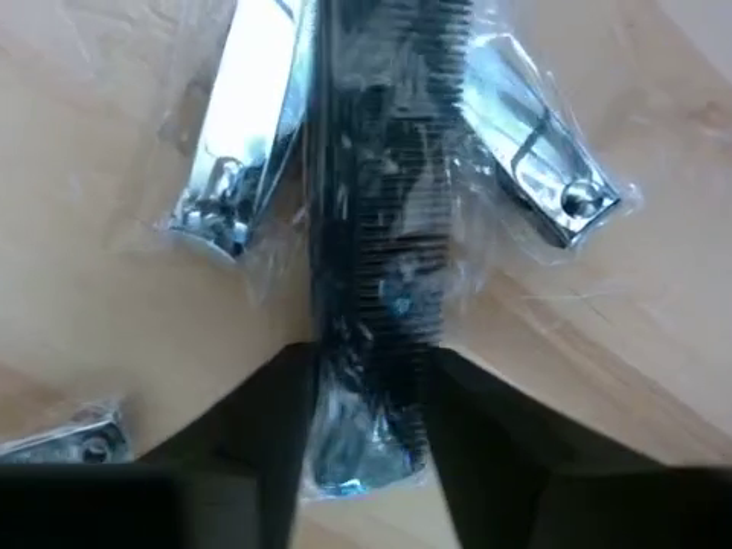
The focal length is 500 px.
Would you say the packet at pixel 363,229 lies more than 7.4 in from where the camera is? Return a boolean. false
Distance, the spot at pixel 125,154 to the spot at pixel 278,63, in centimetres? I'd say 3.2 cm.
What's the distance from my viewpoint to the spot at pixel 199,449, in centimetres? Close to 5.9 cm.
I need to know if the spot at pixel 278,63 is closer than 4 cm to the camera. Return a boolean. false
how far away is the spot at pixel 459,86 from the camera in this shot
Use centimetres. The depth is 8.8 cm.
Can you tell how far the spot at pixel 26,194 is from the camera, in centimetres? It's roughly 8.1 cm from the lens.
